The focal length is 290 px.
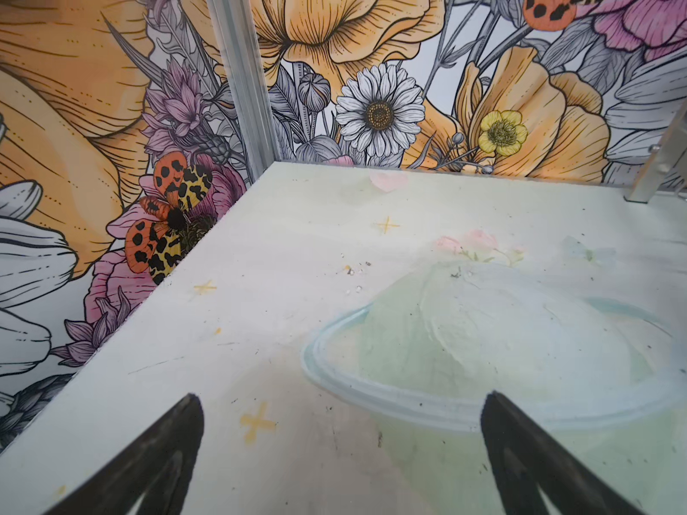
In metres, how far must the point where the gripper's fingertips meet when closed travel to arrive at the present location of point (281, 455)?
0.109

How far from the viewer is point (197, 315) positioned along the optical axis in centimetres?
25.5

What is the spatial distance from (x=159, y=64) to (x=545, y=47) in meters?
0.424

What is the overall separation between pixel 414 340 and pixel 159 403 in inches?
7.35

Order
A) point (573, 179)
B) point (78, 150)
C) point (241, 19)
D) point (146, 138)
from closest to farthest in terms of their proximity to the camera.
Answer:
point (78, 150)
point (146, 138)
point (241, 19)
point (573, 179)

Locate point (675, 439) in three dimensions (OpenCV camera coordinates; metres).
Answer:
(0.191, 0.098, 0.169)

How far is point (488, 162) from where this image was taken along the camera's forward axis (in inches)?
16.33

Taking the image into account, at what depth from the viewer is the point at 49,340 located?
245 millimetres

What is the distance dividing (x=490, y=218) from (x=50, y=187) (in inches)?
16.11

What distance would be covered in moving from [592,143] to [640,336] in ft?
0.860

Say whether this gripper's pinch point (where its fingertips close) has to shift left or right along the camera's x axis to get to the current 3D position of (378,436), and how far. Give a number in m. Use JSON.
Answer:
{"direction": "right", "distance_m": 0.022}

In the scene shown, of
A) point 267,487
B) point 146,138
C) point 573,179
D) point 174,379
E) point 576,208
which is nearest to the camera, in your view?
point 267,487

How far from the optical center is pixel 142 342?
0.782 feet

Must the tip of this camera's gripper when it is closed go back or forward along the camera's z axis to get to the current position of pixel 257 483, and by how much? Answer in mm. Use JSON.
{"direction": "forward", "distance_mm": 72}

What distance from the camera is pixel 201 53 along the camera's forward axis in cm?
34.9

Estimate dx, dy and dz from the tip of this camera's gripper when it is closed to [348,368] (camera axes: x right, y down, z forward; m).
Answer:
(0.004, 0.027, 0.116)

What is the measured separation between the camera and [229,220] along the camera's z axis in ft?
1.160

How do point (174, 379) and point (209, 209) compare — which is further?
point (209, 209)

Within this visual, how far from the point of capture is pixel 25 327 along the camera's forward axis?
0.228 metres

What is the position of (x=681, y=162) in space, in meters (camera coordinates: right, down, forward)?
(0.337, -0.088, 0.284)

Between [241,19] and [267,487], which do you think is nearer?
[267,487]

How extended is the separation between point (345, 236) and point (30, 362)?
0.933 ft

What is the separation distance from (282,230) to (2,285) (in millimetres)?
221

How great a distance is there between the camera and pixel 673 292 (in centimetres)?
23.8

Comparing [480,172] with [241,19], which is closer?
[241,19]

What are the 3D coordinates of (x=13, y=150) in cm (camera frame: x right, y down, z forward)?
(-23.6, -7.1, 20.4)

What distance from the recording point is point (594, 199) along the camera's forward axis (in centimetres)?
33.4
